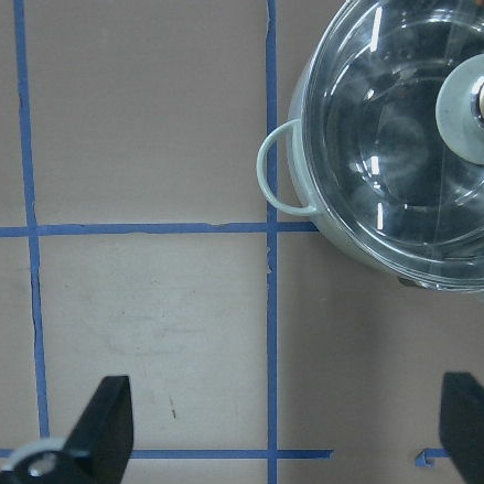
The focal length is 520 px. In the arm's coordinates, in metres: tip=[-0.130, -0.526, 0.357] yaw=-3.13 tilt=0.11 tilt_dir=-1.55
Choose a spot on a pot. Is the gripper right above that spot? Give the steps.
Pot: at (465, 137)
Going straight down, the gripper lands at: (268, 266)
Gap right in the picture ≈ 0.121 m
Gap up in the picture ≈ 0.099 m
Picture right, in the arm's axes = (cos(yaw), sin(yaw)) = (cos(-3.13), sin(-3.13)) = (-1.000, -0.012)
Picture up, in the arm's axes = (-sin(yaw), cos(yaw)) = (0.012, -1.000)
Move = gap right × picture right + gap up × picture up = 0.121 × (-1.000, -0.012) + 0.099 × (0.012, -1.000) = (-0.120, -0.100) m
New position = tip + move = (-0.130, -0.526) + (-0.120, -0.100) = (-0.250, -0.626) m
Distance to move = √((-0.120)² + (-0.100)²) = 0.156 m
Lined up (within 0.02 m)? 0.156 ≥ 0.02, so no
